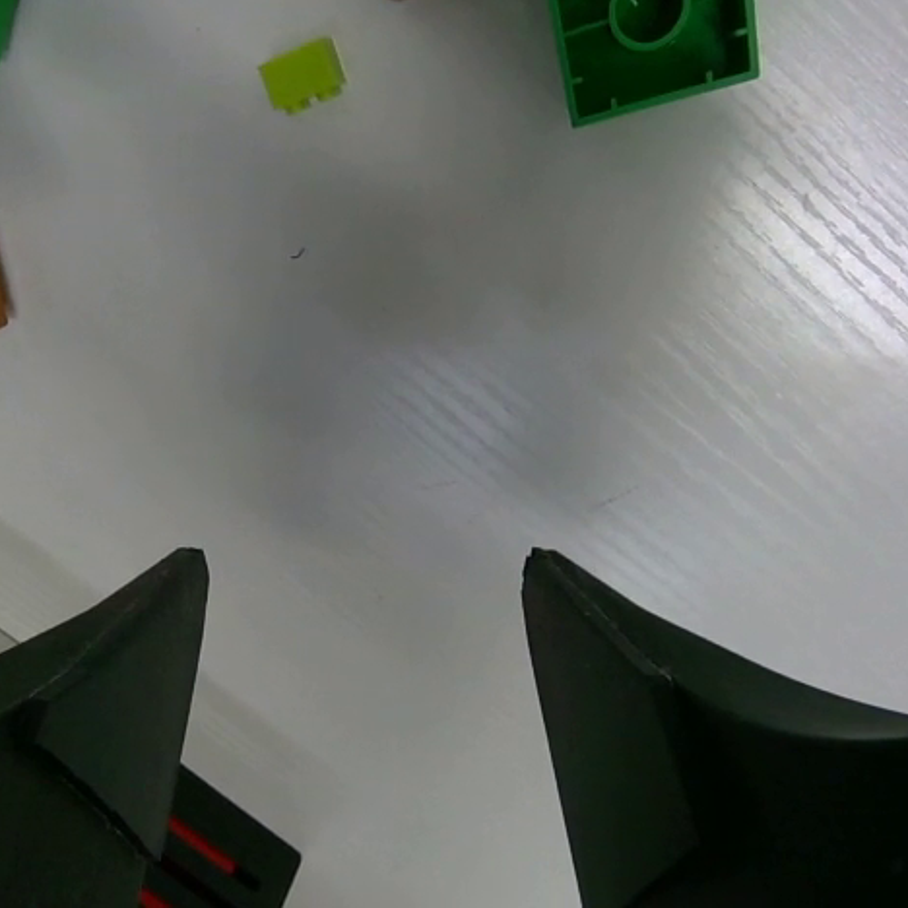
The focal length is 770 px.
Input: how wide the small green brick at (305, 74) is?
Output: Best guess: 0.011 m.
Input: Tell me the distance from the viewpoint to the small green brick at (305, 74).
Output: It's about 0.163 m away.
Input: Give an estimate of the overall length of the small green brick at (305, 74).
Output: 0.017 m or so.
